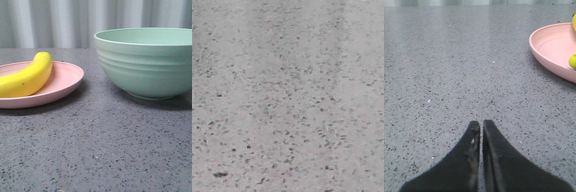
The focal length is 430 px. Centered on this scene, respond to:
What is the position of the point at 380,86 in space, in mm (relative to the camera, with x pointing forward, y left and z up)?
(248, -51, 5)

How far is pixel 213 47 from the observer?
0.953 feet

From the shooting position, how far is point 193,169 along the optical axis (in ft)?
0.619

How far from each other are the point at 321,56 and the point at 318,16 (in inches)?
2.40

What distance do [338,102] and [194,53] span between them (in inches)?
4.19

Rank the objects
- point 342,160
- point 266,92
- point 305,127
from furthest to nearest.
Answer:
point 266,92 > point 305,127 > point 342,160

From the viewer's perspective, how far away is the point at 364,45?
289mm

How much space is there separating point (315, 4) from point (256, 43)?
77 millimetres

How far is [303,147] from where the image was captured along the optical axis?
0.203m

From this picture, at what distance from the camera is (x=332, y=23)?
318 mm

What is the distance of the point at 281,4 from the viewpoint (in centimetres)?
35.2

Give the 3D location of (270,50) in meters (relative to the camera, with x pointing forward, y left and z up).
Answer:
(0.286, 0.011, 0.030)

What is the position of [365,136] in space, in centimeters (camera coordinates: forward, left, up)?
(21.1, -3.6, -2.0)

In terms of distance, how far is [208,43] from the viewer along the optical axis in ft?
0.970

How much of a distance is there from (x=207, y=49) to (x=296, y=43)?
0.197ft

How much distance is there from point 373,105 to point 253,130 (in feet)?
0.212

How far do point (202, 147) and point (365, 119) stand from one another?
83 mm

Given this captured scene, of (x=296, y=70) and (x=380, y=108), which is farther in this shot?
(x=296, y=70)

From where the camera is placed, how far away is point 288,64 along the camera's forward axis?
270mm

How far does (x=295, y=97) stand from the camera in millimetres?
239

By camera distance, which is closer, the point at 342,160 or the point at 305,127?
the point at 342,160

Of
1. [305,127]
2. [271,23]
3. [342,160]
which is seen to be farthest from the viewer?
[271,23]

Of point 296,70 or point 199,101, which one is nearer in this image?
point 199,101
